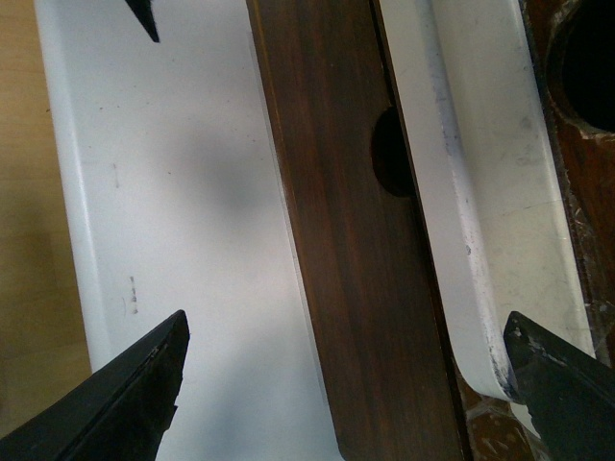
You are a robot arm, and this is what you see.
Looking at this photo, what's the depth of the point at (275,254) in centimeters?
25.5 cm.

Is the point at (567,192) less than 7.5 cm out from the lens? (yes/no)
No.

please estimate depth for the half-round notch seen at (389,155)
In centimeters, please.
17.0 cm.

